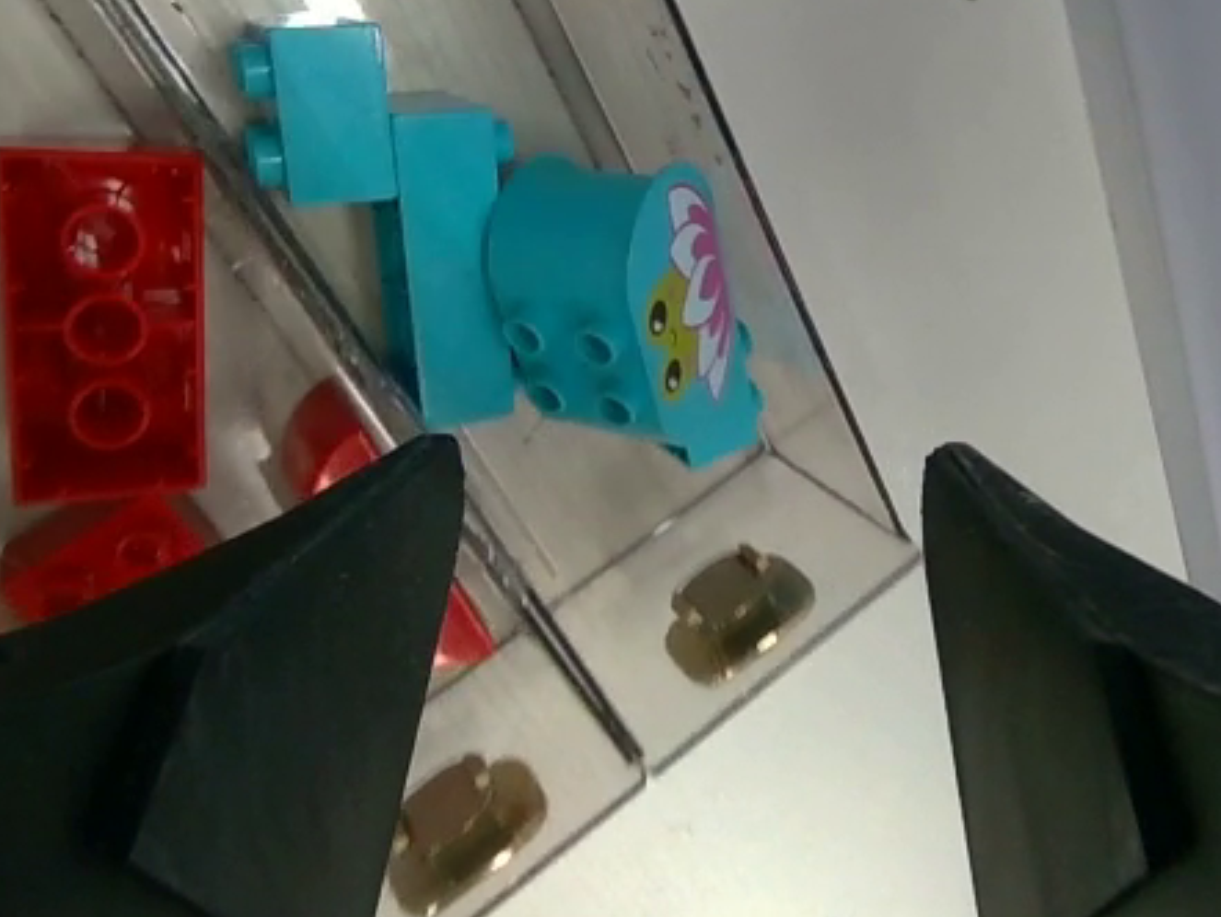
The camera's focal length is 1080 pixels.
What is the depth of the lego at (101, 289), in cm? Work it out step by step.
Physical size ≈ 6.4 cm
Opposite edges: (97, 147), (107, 495)
Size in the image = √((107 - 97)² + (495 - 147)²) = 348 px
Depth = focal length · physical size / size in the image = 1080 · 6.4 / 348 = 19.9 cm
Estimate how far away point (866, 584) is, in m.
0.242
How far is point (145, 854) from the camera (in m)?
0.070
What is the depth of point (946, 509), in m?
0.131
